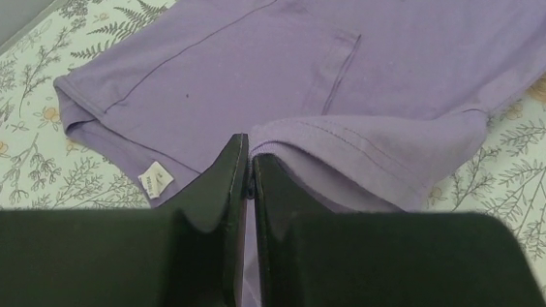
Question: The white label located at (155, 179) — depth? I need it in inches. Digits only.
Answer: 13.1

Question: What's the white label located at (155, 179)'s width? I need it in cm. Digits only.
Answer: 2.4

